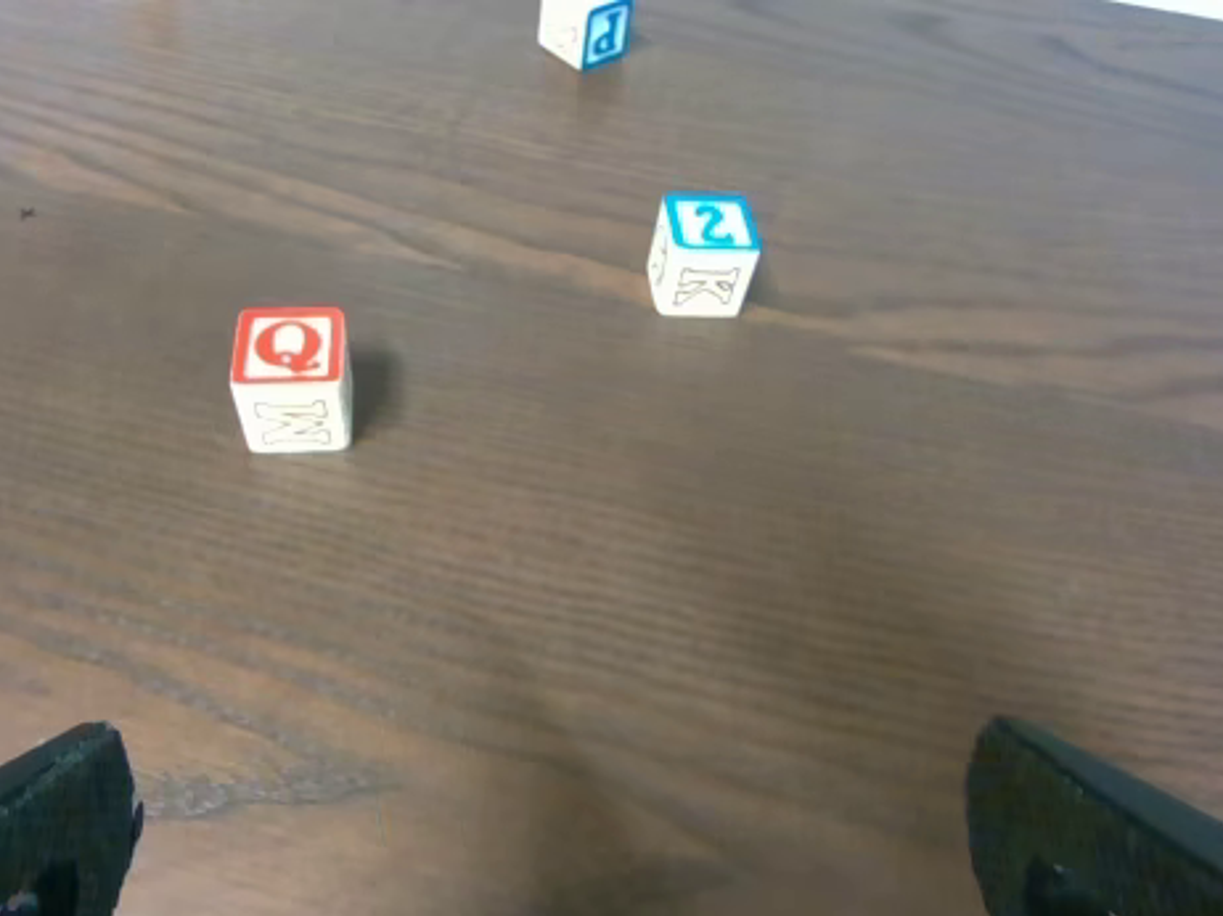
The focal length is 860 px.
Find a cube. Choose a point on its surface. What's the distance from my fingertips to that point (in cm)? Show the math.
Where the fingertips would meet: pixel (535, 787), depth ≈ 9.5 cm
Cube: pixel (289, 379), depth ≈ 23.4 cm
Ahead = object depth - fingertip depth = 23.4 - 9.5 = 13.9 cm
Right of the fingertips ≈ -6.7 cm
Down from the fingertips ≈ -6.0 cm
Straight-line distance = √(ahead² + right² + down²) = √(13.9² + (-6.7)² + (-6.0)²) = 16.6 cm
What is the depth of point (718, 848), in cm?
20.0
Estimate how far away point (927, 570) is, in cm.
25.0
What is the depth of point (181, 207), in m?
0.320
